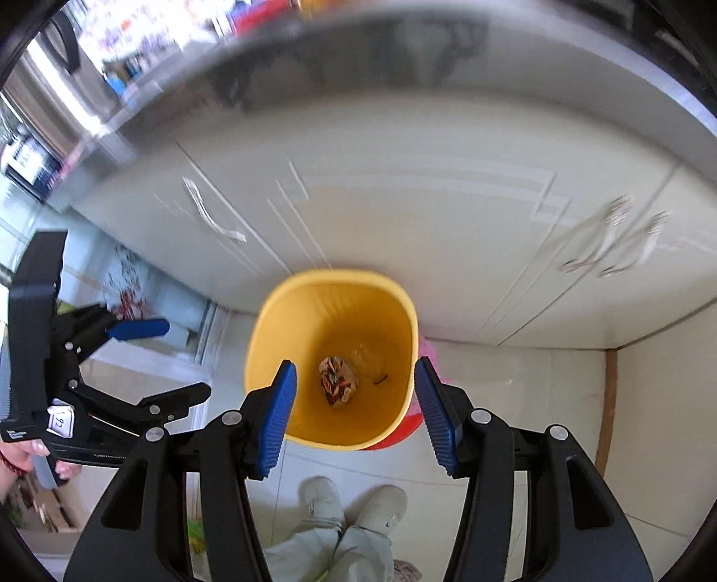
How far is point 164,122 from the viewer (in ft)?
0.506

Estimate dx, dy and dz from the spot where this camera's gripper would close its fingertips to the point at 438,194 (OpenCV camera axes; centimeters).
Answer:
(6.7, -12.1, 8.7)

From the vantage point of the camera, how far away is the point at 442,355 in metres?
0.735

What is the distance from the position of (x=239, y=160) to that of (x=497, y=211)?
0.236 metres

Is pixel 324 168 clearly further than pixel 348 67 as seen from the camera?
Yes

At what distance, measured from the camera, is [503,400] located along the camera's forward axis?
0.649m

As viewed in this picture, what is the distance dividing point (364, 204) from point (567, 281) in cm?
28.8

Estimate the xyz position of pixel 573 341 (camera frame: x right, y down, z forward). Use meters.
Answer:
(0.571, 0.124, 0.557)

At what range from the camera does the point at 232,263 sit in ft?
1.529

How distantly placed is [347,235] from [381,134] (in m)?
0.154

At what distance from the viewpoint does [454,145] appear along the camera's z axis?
0.162m

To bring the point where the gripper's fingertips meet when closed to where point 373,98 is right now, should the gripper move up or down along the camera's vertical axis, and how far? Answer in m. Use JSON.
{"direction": "up", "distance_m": 0.156}

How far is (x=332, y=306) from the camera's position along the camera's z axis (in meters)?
0.431

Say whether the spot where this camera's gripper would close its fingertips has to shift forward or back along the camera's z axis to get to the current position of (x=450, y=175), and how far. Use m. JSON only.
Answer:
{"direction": "forward", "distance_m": 0.063}

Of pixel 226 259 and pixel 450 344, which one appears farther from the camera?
pixel 450 344

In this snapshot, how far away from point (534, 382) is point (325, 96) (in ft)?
2.683

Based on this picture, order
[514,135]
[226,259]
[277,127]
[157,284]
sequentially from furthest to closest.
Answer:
1. [157,284]
2. [226,259]
3. [277,127]
4. [514,135]

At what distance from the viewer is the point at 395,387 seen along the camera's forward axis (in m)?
0.450

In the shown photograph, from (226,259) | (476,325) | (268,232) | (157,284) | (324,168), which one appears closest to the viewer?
(324,168)

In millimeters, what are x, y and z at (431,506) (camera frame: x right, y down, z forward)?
(208, 593, 587)

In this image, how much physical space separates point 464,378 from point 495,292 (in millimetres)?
410

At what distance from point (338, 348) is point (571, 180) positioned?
463mm

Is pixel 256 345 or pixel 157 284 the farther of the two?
pixel 157 284

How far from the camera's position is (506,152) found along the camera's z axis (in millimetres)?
153

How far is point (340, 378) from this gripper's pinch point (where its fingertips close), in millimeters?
367

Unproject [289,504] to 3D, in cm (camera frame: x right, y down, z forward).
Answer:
(-21.2, 65.4, 65.7)

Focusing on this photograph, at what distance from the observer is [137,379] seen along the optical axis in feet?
2.048
